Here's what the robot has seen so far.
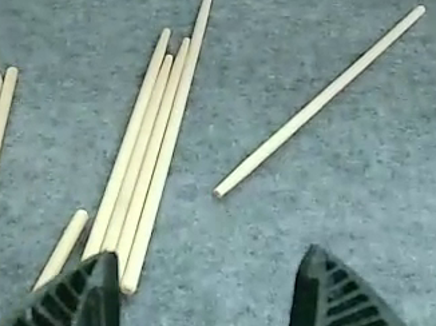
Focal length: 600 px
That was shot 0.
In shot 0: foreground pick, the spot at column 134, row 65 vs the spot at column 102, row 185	spot at column 102, row 185
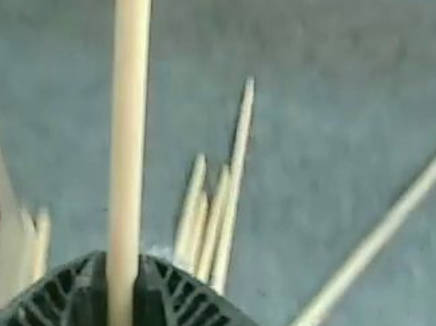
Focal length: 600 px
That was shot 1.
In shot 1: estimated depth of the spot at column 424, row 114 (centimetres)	34.3
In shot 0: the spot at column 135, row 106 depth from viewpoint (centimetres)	25.8
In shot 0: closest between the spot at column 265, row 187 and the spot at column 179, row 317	spot at column 179, row 317
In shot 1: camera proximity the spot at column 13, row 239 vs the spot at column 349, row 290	spot at column 13, row 239
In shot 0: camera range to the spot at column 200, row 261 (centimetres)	21.7
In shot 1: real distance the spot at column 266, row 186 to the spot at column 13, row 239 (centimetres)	12.7
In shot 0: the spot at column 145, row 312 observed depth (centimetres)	20.2
